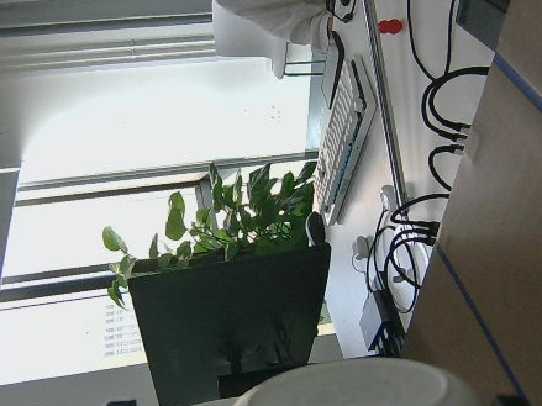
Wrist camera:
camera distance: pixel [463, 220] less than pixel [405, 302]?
Yes.
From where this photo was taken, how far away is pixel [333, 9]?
About 115.3 cm.
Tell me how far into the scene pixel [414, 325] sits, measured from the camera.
About 77.0 cm.
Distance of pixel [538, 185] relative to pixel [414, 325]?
About 34.7 cm.
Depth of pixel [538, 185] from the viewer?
About 47.3 cm.
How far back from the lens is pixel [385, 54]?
About 94.8 cm.
